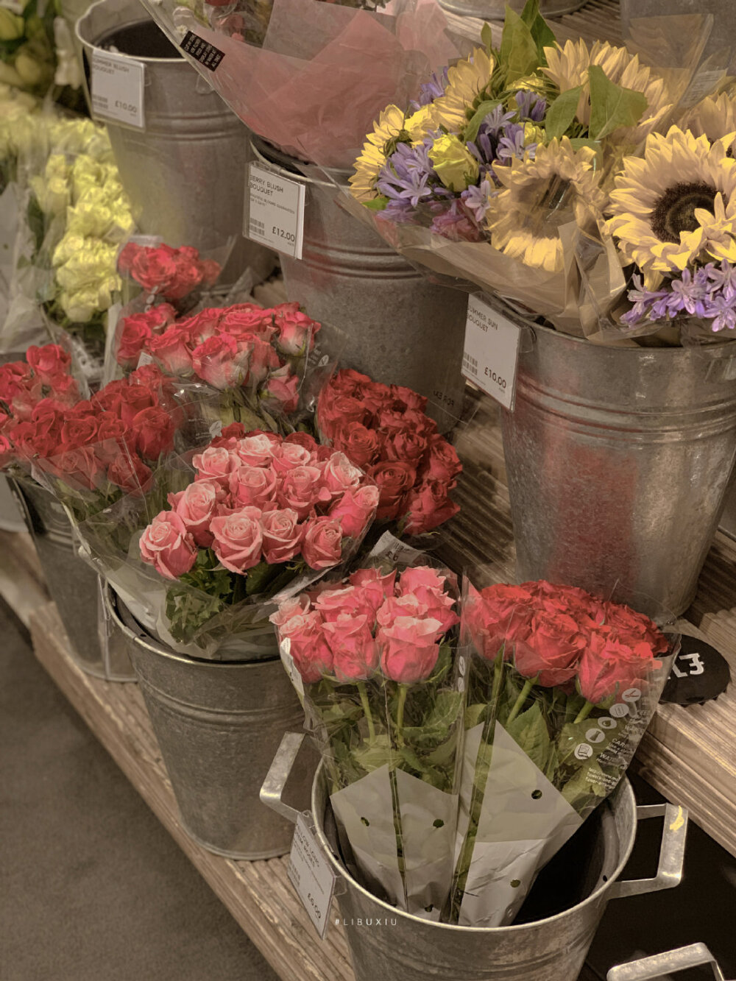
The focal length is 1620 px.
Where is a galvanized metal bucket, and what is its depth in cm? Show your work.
Location: (374, 297)
Edge pixels: (252, 144), (461, 411)
Span in pixels = √((461 - 252)² + (411 - 144)²) = 339 px
True span ≈ 37.1 cm
Depth = focal length · true span / span in pixels = 1620 · 37.1 / 339 = 177.3 cm
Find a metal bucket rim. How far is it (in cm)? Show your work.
Location: (482, 929)
Edge pixels: (332, 865), (620, 870)
Span in pixels = √((620 - 332)² + (870 - 865)²) = 288 px
True span ≈ 25.1 cm
Depth = focal length · true span / span in pixels = 1620 · 25.1 / 288 = 141.2 cm
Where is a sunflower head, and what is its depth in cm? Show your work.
Location: (544, 202)
Edge pixels: (506, 253), (584, 147)
Span in pixels = √((584 - 506)² + (253 - 147)²) = 132 px
True span ≈ 10.5 cm
Depth = focal length · true span / span in pixels = 1620 · 10.5 / 132 = 128.9 cm
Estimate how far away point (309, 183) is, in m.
1.695
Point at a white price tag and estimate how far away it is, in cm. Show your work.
Location: (311, 875)
Edge pixels: (299, 815), (323, 939)
Span in pixels = √((323 - 299)² + (939 - 815)²) = 126 px
True span ≈ 11.5 cm
Depth = focal length · true span / span in pixels = 1620 · 11.5 / 126 = 147.9 cm
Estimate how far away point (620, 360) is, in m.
1.346
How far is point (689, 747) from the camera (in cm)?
143.2
